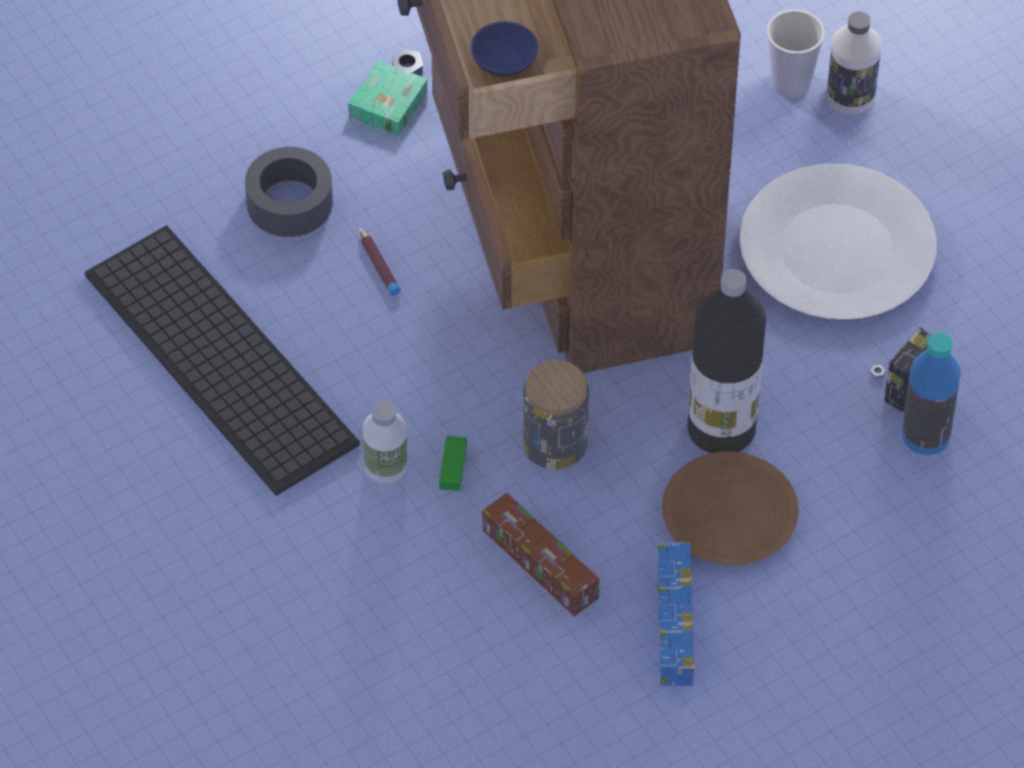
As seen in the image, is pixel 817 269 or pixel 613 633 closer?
pixel 613 633

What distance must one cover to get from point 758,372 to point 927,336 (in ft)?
0.824

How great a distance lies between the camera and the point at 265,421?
5137mm

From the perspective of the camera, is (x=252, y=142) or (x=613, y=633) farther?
(x=252, y=142)

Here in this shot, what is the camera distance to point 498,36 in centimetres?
487.8

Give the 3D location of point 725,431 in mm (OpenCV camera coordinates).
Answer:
(268, 60, 5088)

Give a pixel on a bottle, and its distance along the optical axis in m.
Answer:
(854, 65), 5.377 m

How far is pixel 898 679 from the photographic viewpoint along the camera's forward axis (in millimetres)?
4937

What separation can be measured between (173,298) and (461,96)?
2.230ft

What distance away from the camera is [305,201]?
5.306 metres

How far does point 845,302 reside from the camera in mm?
5261

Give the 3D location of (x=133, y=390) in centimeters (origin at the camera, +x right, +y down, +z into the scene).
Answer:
(-48.5, 0.8, 518.5)

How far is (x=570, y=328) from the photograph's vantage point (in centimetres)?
513.8

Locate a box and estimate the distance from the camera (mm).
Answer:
(675, 614), 4940 mm

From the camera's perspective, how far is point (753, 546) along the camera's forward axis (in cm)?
503.8

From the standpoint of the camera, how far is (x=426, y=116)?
5.453m

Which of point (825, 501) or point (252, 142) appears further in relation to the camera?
point (252, 142)

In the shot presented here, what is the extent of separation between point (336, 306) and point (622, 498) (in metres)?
0.474

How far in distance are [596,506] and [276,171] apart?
665 millimetres
